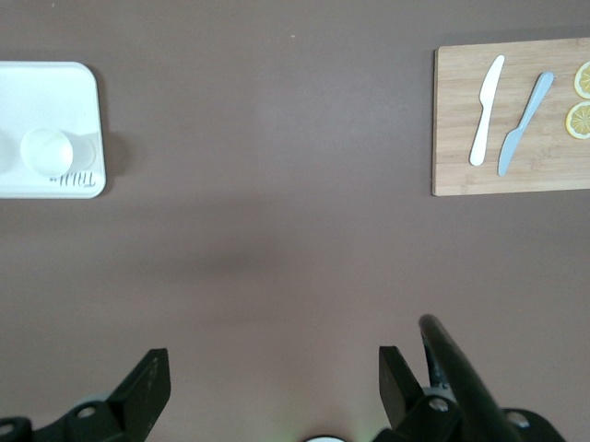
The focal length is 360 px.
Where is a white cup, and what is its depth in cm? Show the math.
Pixel: (52, 152)
Opposite edges: (57, 130), (57, 175)
Size in the image = 175 − 130 = 45 px
Real size ≈ 7.2 cm
Distance = focal length × real size ÷ size in the image = 360 × 7.2 ÷ 45 = 57.6 cm
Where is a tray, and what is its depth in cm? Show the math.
Pixel: (43, 94)
Opposite edges: (53, 62), (53, 197)
Size in the image = 197 − 62 = 135 px
Real size ≈ 22.5 cm
Distance = focal length × real size ÷ size in the image = 360 × 22.5 ÷ 135 = 60.0 cm
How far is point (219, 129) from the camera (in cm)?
59.9
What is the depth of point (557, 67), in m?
0.563
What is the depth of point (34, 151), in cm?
56.5
